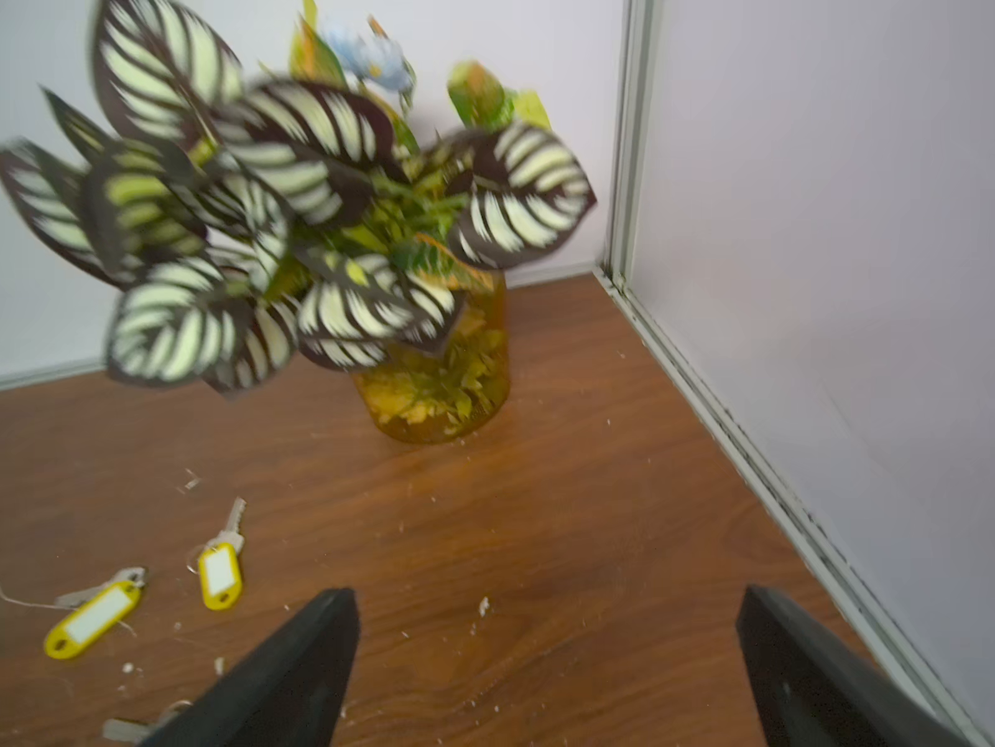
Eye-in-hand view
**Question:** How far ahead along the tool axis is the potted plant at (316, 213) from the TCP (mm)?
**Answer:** 117

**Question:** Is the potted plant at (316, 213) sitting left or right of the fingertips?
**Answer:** left

